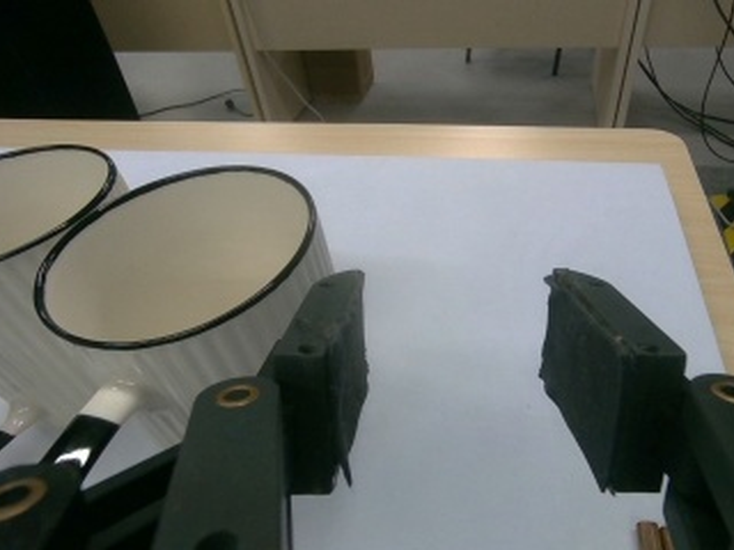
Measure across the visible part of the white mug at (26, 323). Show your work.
Actual size ≈ 11.6 cm
Opposite edges: (26, 150), (26, 427)
Apparent size = 427 − 150 = 277 px
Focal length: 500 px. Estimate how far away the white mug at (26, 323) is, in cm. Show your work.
Distance = focal length × actual size / apparent size = 500 × 11.6 / 277 = 20.9 cm
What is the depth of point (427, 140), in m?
0.430
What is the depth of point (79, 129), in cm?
51.3
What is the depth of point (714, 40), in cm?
133.5
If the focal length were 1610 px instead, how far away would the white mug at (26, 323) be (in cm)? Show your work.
Distance = focal length × actual size / apparent size = 1610 × 11.6 / 277 = 67.4 cm
